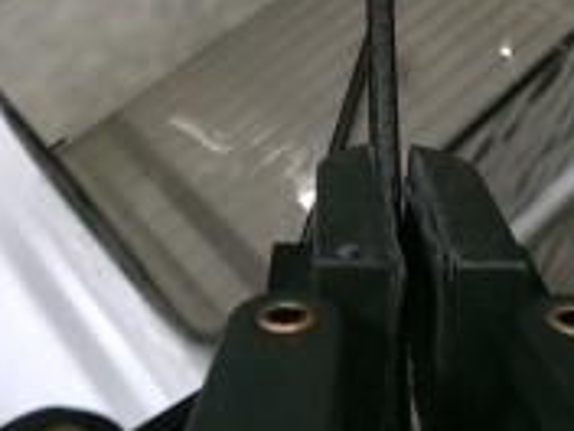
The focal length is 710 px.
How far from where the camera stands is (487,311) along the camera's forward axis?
7.2cm

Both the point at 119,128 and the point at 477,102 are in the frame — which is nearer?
the point at 477,102

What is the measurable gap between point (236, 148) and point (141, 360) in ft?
0.284

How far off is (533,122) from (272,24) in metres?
0.152

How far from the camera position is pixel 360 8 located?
30.5cm

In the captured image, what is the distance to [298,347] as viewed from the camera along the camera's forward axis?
2.57 inches

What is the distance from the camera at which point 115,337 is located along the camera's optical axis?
24.1 cm

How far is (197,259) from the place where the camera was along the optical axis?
0.251m

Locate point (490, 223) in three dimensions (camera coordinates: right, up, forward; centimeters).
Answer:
(2.3, -0.1, 8.0)

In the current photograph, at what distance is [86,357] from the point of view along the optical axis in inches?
9.41

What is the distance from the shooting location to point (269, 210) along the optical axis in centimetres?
25.6

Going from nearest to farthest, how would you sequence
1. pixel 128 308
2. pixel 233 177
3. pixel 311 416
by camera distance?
pixel 311 416
pixel 128 308
pixel 233 177

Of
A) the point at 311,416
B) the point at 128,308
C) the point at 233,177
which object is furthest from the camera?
the point at 233,177

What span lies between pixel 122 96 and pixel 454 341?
9.59 inches

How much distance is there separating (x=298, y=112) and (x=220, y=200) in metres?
0.048

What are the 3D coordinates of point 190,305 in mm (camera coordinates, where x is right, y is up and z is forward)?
(-32, -29, 242)

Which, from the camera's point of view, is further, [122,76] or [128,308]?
[122,76]

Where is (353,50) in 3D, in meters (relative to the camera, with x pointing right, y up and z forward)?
(0.028, 0.069, 0.292)

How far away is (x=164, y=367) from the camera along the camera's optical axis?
0.762ft

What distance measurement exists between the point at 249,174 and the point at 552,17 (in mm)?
142

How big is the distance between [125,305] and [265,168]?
0.229 ft

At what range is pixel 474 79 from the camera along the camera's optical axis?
0.272 metres

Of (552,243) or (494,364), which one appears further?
(552,243)
